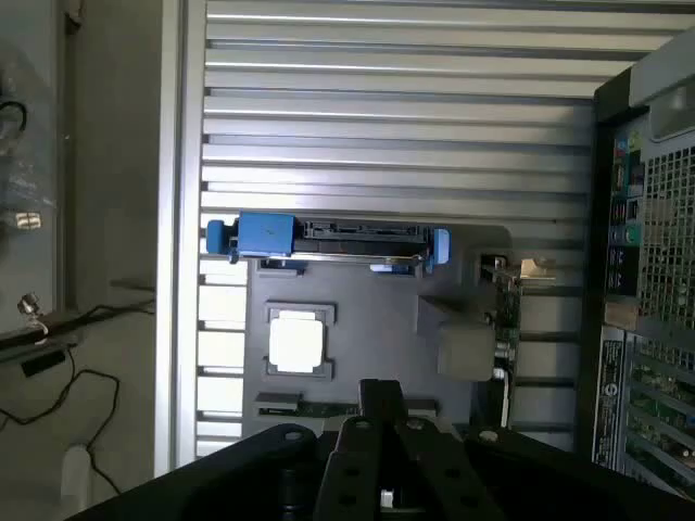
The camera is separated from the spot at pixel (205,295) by 36.8 cm.
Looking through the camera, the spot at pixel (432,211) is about 36.1 cm away.
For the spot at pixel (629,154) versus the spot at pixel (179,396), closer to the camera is the spot at pixel (629,154).
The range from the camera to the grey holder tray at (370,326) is 35.7 cm.
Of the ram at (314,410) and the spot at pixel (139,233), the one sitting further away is the spot at pixel (139,233).
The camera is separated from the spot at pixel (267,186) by 36.5 cm.
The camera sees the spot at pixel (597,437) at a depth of 34.6 cm.
